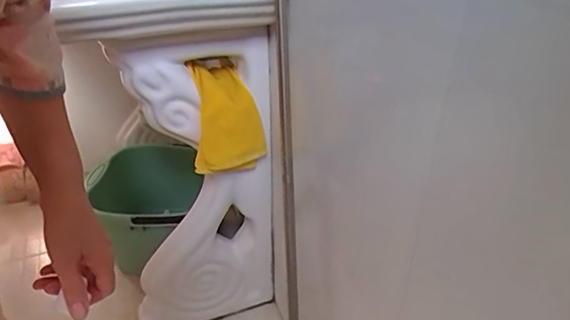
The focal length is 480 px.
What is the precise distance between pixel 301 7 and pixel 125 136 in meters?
0.82

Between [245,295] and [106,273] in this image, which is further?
[245,295]

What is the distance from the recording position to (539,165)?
1.966ft

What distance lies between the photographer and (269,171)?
970 millimetres

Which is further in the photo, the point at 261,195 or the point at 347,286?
the point at 261,195

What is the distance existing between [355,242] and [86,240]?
1.559 feet

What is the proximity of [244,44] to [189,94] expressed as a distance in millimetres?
128

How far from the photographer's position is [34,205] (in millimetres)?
1568

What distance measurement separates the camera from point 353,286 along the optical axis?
82.7 cm

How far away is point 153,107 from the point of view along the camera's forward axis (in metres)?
0.83

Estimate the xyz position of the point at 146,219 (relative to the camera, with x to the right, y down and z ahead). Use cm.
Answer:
(-32.5, 13.9, 113.5)

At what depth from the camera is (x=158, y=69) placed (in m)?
0.80

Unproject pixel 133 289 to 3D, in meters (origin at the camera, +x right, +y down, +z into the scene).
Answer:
(-0.396, 0.340, 1.267)

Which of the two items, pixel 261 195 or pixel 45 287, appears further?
pixel 261 195

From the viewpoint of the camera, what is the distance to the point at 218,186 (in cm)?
97.8

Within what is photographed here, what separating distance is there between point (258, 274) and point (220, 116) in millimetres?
445

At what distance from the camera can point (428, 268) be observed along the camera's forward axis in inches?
30.05

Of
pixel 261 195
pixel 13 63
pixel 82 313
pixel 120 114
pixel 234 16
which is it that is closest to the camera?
pixel 13 63

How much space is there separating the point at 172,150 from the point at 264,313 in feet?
1.90

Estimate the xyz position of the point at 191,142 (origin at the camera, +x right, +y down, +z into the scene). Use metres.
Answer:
(-0.168, -0.032, 0.871)

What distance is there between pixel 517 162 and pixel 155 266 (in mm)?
777

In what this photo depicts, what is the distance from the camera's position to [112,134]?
1521mm

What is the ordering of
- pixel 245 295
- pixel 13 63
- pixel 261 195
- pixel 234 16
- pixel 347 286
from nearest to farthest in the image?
pixel 13 63, pixel 234 16, pixel 347 286, pixel 261 195, pixel 245 295
